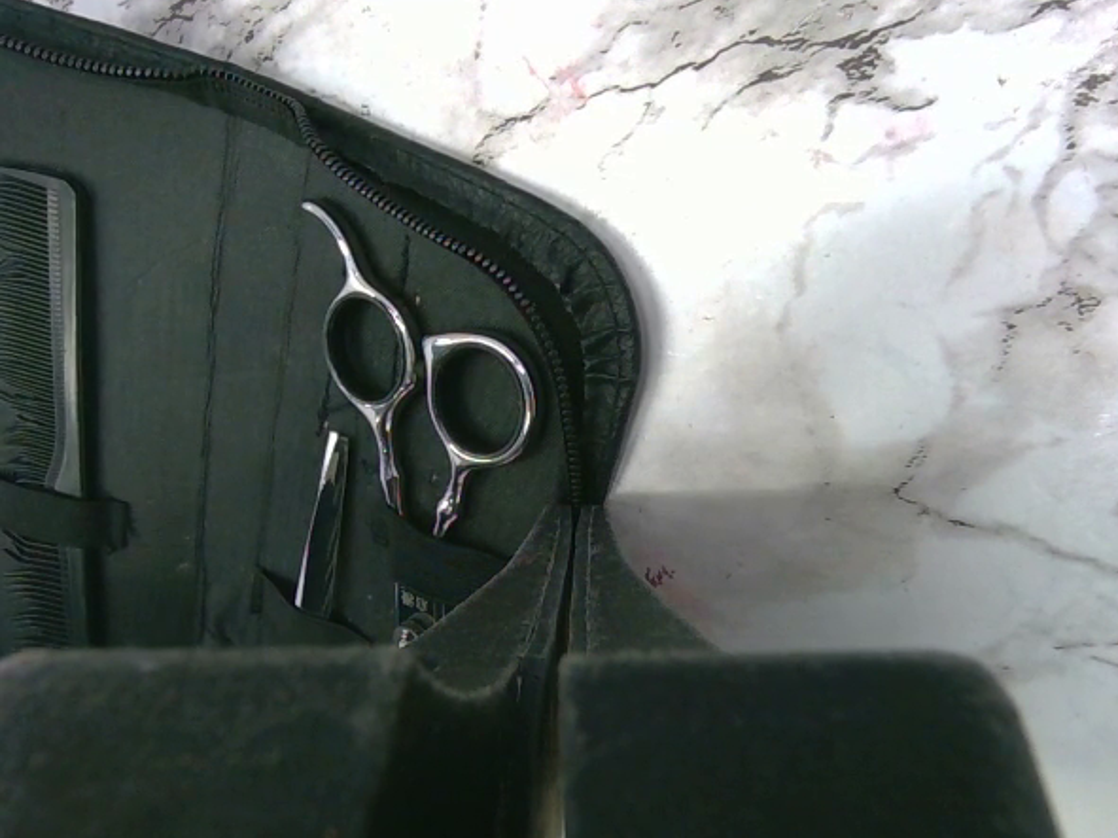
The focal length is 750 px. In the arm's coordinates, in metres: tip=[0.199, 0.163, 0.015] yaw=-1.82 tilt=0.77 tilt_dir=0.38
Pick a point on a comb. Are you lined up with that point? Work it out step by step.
Comb: pixel (44, 610)
Going straight down, the gripper lands at: (581, 523)
Gap right in the image ≈ -0.170 m
Gap up in the image ≈ -0.050 m
Image right, in the arm's axes = (cos(yaw), sin(yaw)) = (cos(-1.82), sin(-1.82)) = (-0.247, -0.969)
Image up, in the arm's axes = (-sin(yaw), cos(yaw)) = (0.969, -0.247)
Move = gap right × image right + gap up × image up = -0.170 × (-0.247, -0.969) + (-0.050) × (0.969, -0.247) = (-0.006, 0.177) m
New position = tip + move = (0.199, 0.163) + (-0.006, 0.177) = (0.193, 0.340) m
Length of the move = √((-0.006)² + 0.177²) = 0.177 m
Lined up (within 0.02 m)? 0.177 ≥ 0.02, so no
